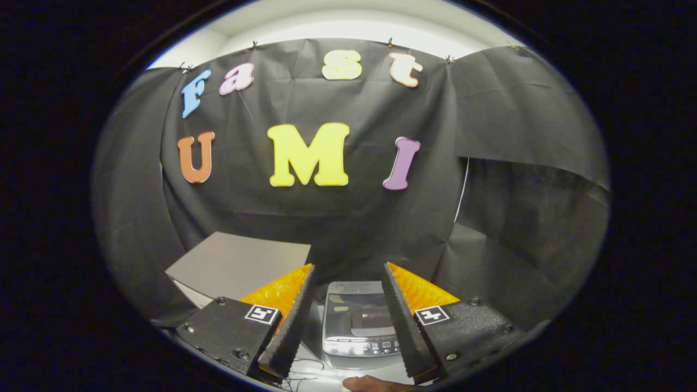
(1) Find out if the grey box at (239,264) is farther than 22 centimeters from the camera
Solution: Yes
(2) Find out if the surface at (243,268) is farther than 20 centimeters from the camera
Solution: Yes
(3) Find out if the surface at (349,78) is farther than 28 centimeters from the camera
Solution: Yes
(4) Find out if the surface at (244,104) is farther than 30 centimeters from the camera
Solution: Yes
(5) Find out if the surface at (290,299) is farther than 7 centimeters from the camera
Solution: Yes
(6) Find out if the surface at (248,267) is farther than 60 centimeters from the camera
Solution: No
